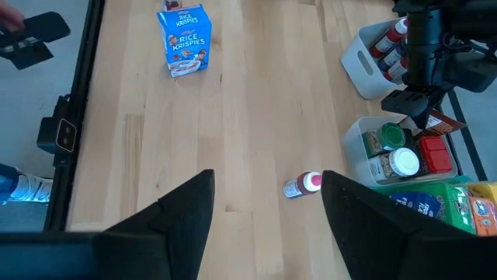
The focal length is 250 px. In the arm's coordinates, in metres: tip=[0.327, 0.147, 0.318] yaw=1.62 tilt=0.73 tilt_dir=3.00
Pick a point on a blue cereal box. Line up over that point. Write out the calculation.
Blue cereal box: pixel (185, 22)
Going straight down, the gripper lands at: (220, 217)
Offset right in the image ≈ -0.074 m
Offset up in the image ≈ 0.272 m
Image right, in the arm's axes = (cos(yaw), sin(yaw)) = (cos(1.62), sin(1.62)) = (-0.049, 0.999)
Image up, in the arm's axes = (-sin(yaw), cos(yaw)) = (-0.999, -0.049)
Move = offset right × image right + offset up × image up = -0.074 × (-0.049, 0.999) + 0.272 × (-0.999, -0.049) = (-0.268, -0.087) m
Goal = tip + move = (0.327, 0.147) + (-0.268, -0.087) = (0.059, 0.060) m
Length of the move = √((-0.268)² + (-0.087)²) = 0.282 m
Already lined up (within 0.02 m)? 0.282 ≥ 0.02, so no
